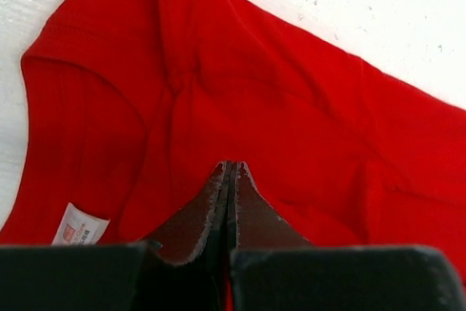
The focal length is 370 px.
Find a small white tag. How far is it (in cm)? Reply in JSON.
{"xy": [79, 228], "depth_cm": 19.5}
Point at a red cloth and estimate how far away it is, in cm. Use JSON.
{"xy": [159, 75], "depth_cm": 21.4}
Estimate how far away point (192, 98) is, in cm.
22.0
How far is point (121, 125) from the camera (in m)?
0.207
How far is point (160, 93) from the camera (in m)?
0.216
